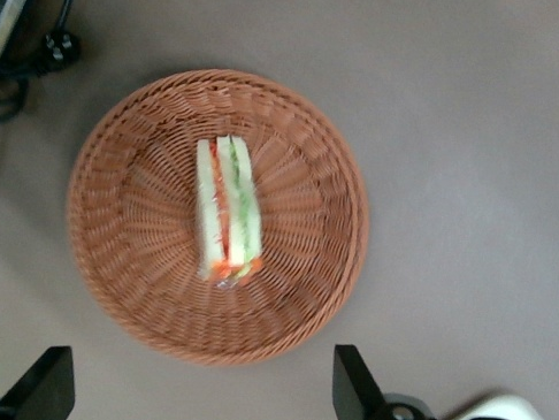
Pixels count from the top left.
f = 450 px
Distance of the woven bowl near 121,267 from the lens, in mm? No need to be exact. Answer in a sentence. -> It's roughly 467 mm from the lens.
Distance of the sandwich near 227,208 from the lens, in mm? No need to be exact. Answer in a sentence. -> It's roughly 386 mm from the lens.
Distance of pixel 558,109 from the lens, in mm? No need to be exact. Answer in a sentence. -> It's roughly 449 mm from the lens.
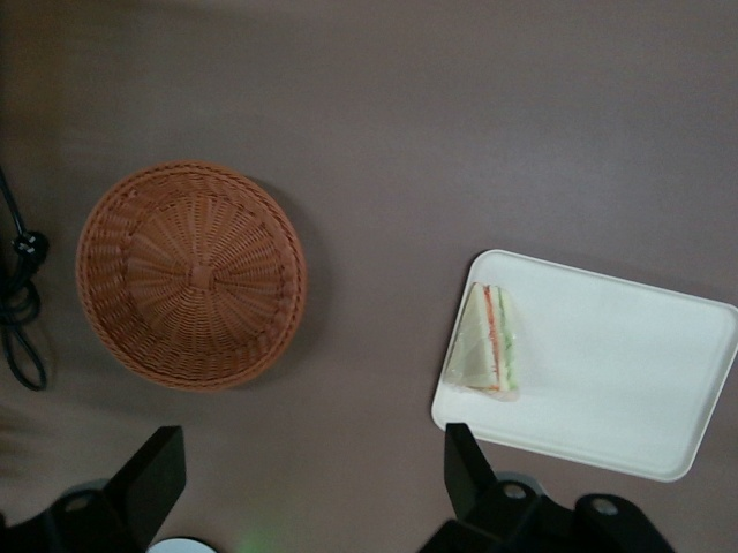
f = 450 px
Distance of pixel 174,410 from the lens, in mm? No need to be exact. Answer in a sentence. -> It's roughly 648 mm from the lens.
Distance of the sandwich near 490,341 from the lens, in mm? No need to be exact. Answer in a sentence. -> It's roughly 611 mm from the lens.
Distance of pixel 72,197 from the lens, in mm? No need to be exact. Answer in a sentence. -> It's roughly 605 mm from the lens.
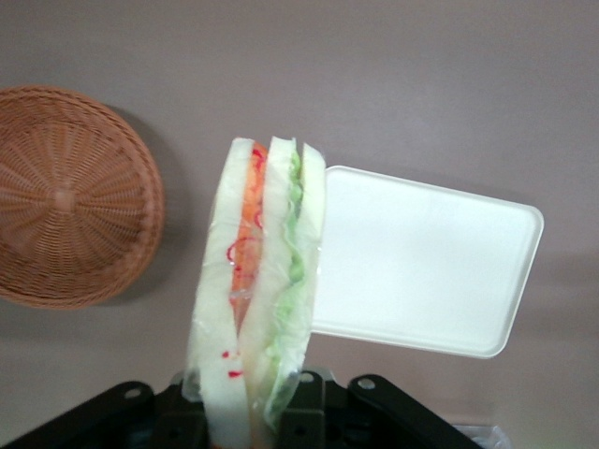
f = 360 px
Distance of the sandwich near 257,299 from the lens, in mm? No need to be exact. Answer in a sentence. -> It's roughly 104 mm from the lens.
Distance of pixel 145,435 from the lens, in mm? No need to be exact. Answer in a sentence. -> It's roughly 102 mm from the lens.
Distance of pixel 365,50 from the lens, in mm? No need to be exact. Answer in a sentence. -> It's roughly 523 mm from the lens.
